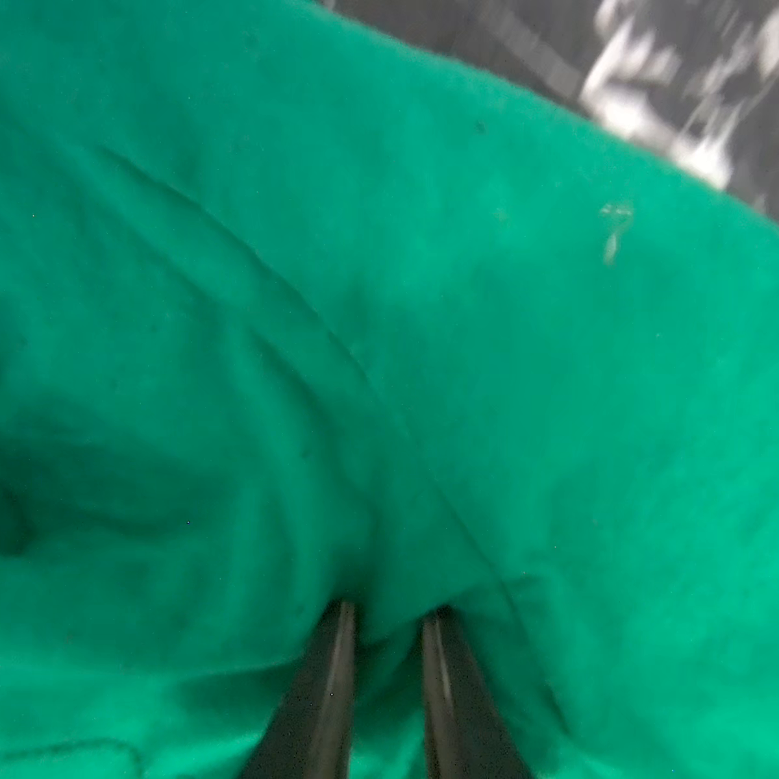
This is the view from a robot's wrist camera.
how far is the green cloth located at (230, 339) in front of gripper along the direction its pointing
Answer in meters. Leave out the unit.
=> 0.023
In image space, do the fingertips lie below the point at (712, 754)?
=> no
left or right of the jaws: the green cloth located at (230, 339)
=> left
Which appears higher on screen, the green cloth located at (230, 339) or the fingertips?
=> the green cloth located at (230, 339)
